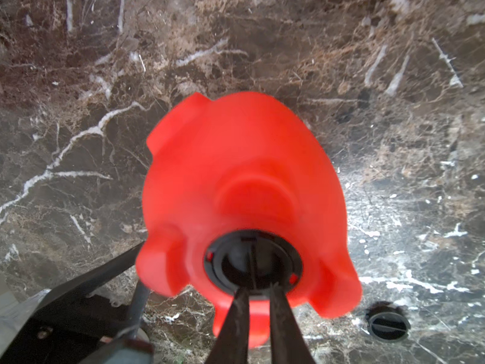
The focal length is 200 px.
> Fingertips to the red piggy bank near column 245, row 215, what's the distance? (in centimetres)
4.2cm away.
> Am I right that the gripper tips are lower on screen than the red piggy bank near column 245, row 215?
Yes.
